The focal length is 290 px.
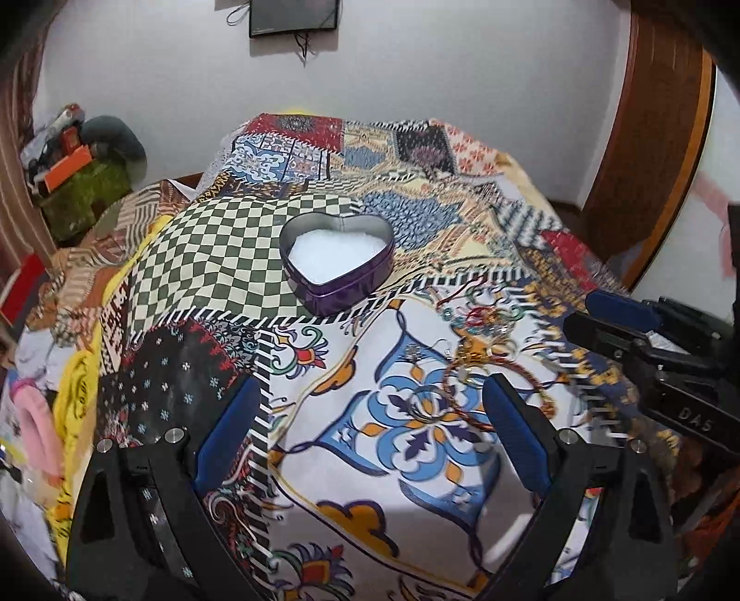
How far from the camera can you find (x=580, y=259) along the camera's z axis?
0.32 meters

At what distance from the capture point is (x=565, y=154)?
144.8 cm

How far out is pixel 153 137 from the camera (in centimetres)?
100.6

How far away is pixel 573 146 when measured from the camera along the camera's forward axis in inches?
54.90

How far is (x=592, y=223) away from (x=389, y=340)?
7.180ft

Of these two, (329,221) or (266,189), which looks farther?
(266,189)

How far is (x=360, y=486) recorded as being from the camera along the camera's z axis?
0.346ft

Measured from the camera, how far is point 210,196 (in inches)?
13.24

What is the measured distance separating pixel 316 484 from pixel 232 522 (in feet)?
0.19

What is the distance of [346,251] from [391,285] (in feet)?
0.16

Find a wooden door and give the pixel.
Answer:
[648, 153]

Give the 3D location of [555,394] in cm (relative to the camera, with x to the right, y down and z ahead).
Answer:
(10.9, 5.7, 13.6)

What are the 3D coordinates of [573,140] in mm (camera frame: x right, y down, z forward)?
(1395, -1084, 1360)

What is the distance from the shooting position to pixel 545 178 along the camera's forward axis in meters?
1.60

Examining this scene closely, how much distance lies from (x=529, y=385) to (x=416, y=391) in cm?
6.9

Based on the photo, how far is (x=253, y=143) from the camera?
0.49m

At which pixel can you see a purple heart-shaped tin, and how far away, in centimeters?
(336, 266), 22.7 centimeters

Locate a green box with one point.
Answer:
(83, 190)

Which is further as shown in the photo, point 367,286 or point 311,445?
point 367,286

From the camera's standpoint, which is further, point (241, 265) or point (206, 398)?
point (241, 265)
